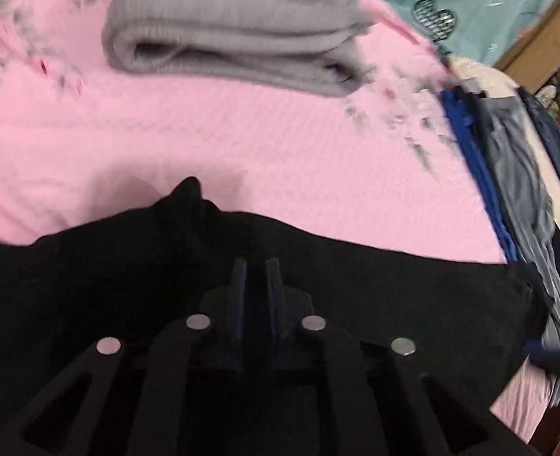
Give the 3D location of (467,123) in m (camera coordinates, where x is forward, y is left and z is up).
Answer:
(0.398, -0.327, 0.164)

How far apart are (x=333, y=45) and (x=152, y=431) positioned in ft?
0.864

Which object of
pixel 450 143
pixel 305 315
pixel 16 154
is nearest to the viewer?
pixel 305 315

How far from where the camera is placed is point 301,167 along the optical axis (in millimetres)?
214

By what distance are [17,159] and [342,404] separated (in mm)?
193

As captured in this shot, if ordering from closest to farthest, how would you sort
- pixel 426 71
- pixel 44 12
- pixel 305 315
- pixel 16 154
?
pixel 305 315 → pixel 16 154 → pixel 44 12 → pixel 426 71

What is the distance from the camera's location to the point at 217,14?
150 millimetres

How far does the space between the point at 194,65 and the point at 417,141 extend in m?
0.277

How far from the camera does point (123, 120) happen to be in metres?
0.158

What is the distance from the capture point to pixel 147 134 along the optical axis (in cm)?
16.4

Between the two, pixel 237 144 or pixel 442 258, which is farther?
pixel 442 258

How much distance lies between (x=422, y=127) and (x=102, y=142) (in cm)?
37.2

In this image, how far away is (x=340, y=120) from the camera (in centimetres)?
26.0

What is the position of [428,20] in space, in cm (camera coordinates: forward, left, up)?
(48.8, -36.8, 46.8)

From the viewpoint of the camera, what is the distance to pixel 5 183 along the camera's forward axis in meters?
0.108

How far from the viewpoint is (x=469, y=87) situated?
0.420 meters

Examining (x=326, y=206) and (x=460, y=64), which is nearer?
(x=326, y=206)

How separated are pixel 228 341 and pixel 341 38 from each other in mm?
241

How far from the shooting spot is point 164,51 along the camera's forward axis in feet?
0.540

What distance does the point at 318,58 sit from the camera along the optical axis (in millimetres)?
225

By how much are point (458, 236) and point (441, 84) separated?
343mm

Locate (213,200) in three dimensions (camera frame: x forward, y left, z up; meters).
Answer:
(0.170, 0.040, 0.016)

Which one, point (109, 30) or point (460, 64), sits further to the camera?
point (460, 64)
